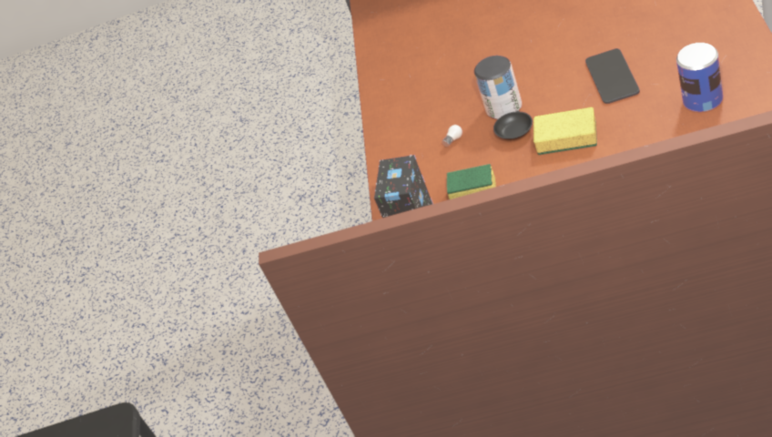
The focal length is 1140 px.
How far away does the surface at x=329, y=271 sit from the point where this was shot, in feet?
4.5ft
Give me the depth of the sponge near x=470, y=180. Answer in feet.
7.0ft
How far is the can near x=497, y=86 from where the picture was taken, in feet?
7.3ft
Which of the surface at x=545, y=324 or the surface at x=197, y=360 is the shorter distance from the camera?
the surface at x=545, y=324
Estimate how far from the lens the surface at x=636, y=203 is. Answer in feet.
4.4ft
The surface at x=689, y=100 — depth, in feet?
6.9ft
